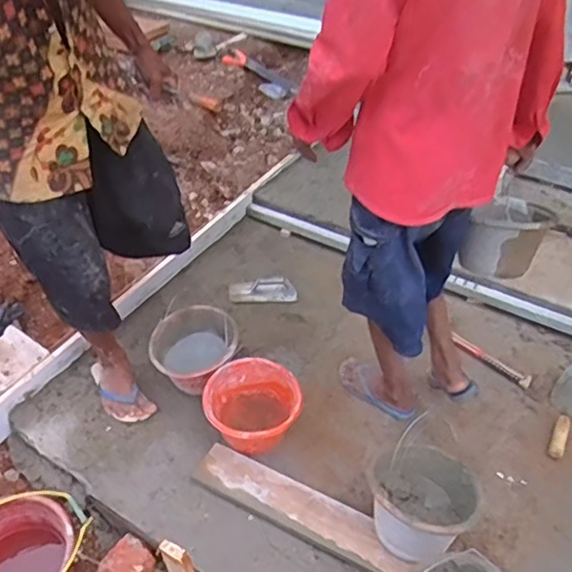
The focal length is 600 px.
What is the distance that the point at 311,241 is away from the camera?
2236 millimetres

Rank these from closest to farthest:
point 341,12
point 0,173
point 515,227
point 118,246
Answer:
point 341,12
point 0,173
point 515,227
point 118,246

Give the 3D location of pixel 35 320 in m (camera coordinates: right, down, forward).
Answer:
(-0.846, 0.116, 2.040)

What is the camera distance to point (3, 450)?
1.70m

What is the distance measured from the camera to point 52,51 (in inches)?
42.01

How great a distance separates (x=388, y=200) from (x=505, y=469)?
33.33 inches

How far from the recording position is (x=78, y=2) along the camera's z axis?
1086mm

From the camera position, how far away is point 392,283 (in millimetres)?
1253

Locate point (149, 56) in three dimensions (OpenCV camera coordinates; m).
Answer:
(-0.313, -0.525, 1.379)

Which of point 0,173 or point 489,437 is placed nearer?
point 0,173

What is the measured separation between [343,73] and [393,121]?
4.74 inches

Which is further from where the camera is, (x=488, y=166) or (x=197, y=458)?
(x=197, y=458)

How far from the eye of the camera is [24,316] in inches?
78.27

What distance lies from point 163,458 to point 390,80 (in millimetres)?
1104

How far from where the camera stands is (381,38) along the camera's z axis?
951mm

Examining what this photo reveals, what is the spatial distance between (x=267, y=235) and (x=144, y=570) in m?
1.24

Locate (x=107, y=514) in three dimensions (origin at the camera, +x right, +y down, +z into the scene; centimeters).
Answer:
(-45.7, 58.4, 154.0)

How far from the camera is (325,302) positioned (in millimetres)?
2003

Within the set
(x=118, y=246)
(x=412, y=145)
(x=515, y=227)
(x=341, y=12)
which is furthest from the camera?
(x=118, y=246)

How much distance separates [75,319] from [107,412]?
0.35 meters

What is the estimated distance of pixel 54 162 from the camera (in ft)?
3.94

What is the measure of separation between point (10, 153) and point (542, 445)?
147.3 cm

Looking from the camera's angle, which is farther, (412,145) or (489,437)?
(489,437)
